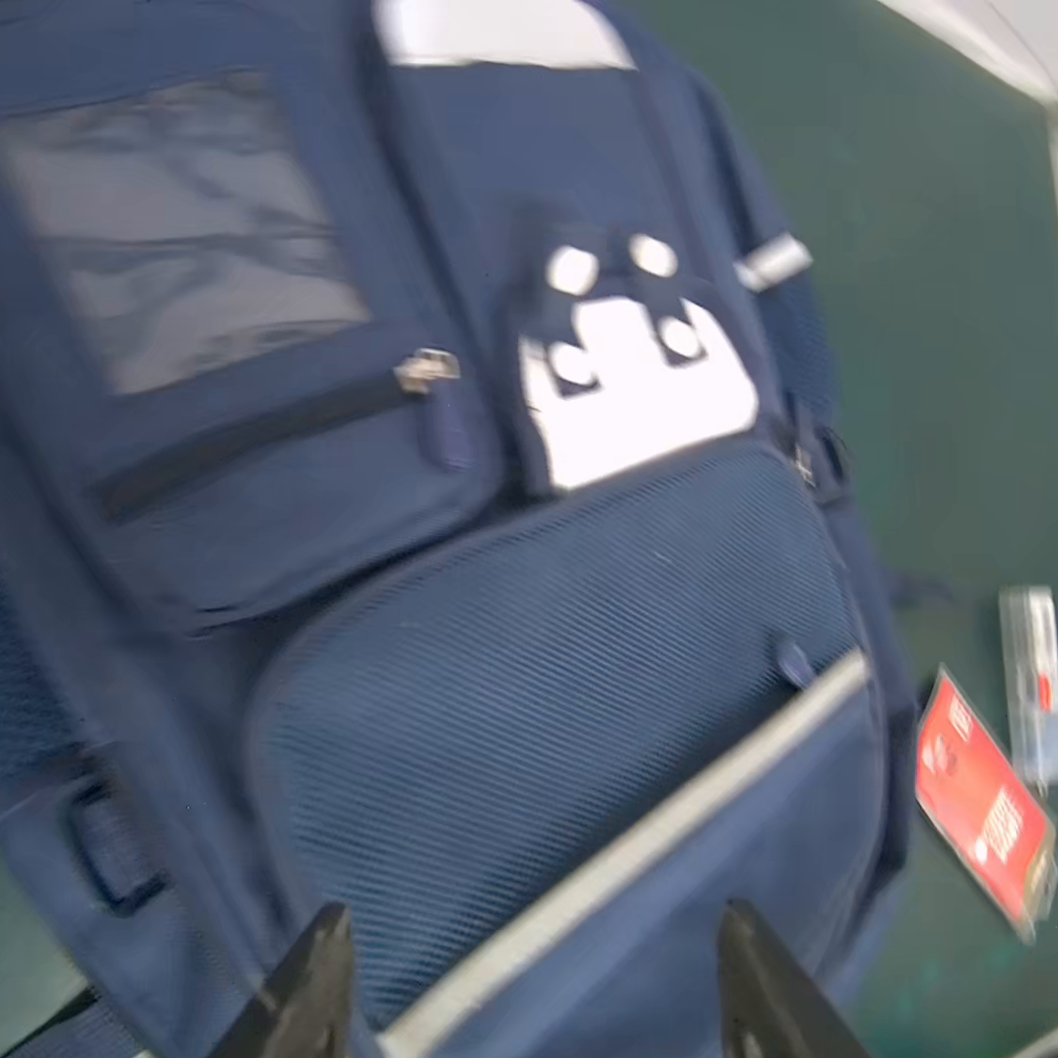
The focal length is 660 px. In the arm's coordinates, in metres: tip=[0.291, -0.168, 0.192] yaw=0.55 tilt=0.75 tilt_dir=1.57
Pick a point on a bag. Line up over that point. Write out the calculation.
Bag: pixel (277, 363)
Where the gripper would land: (377, 832)
Gap right in the image ≈ -0.030 m
Gap up in the image ≈ 0.120 m
Image right, in the arm's axes = (cos(yaw), sin(yaw)) = (cos(0.55), sin(0.55)) = (0.853, 0.523)
Image up, in the arm's axes = (-sin(yaw), cos(yaw)) = (-0.523, 0.853)
Move = gap right × image right + gap up × image up = -0.030 × (0.853, 0.523) + 0.120 × (-0.523, 0.853) = (-0.088, 0.087) m
Target = tip + move = (0.291, -0.168) + (-0.088, 0.087) = (0.203, -0.081) m
Length of the move = √((-0.088)² + 0.087²) = 0.124 m
Lined up before moving (within 0.02 m)? 0.124 ≥ 0.02, so no
